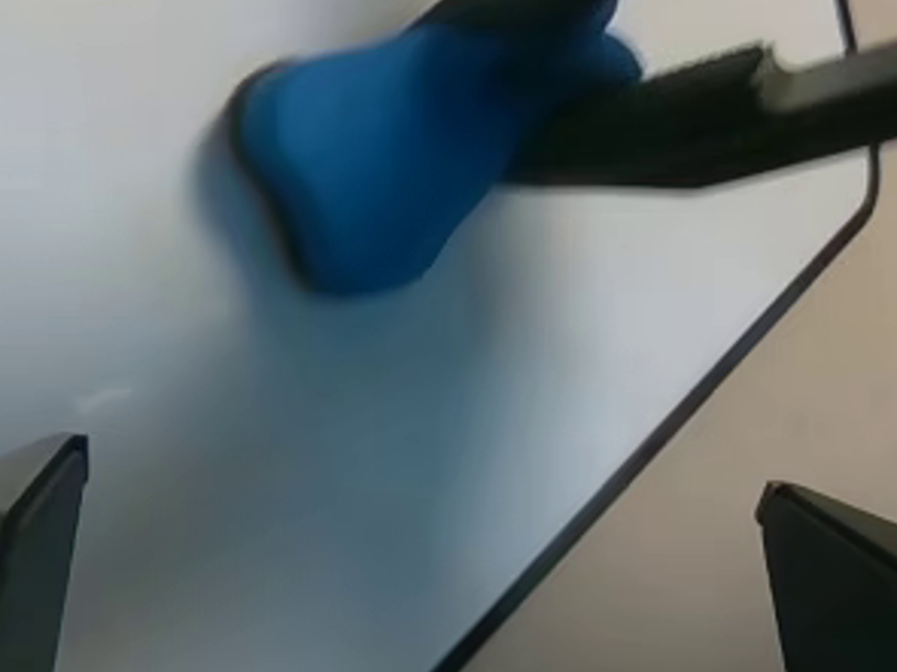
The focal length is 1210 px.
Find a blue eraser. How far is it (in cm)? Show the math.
Location: (375, 147)
Endpoints: (415, 29), (467, 217)
Size in pixels = √((467 − 415)² + (217 − 29)²) = 195 px
Actual size ≈ 3.2 cm
Depth = focal length × actual size / size in pixels = 1210 × 3.2 / 195 = 19.9 cm
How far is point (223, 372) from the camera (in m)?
0.20
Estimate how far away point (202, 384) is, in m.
0.19
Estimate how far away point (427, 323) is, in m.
0.23
